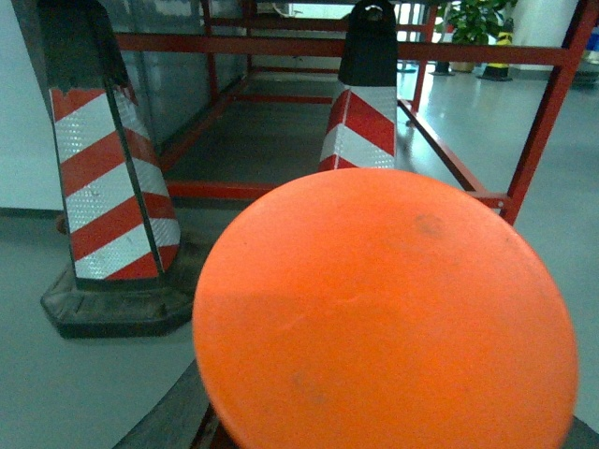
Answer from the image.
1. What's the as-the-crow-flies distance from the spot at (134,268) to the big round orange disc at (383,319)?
Approximately 862 mm
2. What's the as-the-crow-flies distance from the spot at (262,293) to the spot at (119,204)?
Approximately 793 mm
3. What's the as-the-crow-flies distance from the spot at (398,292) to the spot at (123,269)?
Approximately 869 mm
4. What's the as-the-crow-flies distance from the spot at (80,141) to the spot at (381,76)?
Approximately 583 mm
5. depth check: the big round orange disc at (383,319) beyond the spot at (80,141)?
No
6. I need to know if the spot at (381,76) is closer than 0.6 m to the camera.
No
